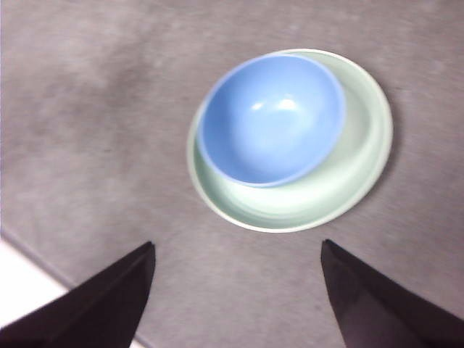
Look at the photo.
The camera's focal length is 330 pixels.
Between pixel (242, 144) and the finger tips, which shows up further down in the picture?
The finger tips are further down in the picture.
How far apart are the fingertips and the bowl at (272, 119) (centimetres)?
Straight-line range from the fingertips to the bowl at (272, 119): 26.4 centimetres.
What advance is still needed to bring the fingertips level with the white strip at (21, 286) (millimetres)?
Measured along the approach axis, the fingertips are short of the white strip at (21, 286) by 217 millimetres.
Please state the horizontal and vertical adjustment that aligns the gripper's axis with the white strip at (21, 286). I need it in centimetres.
The sideways and vertical offset from the gripper's axis to the white strip at (21, 286) is 26.3 centimetres to the left and 20.0 centimetres down.
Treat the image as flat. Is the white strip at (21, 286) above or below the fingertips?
The white strip at (21, 286) appears below the fingertips in the image.
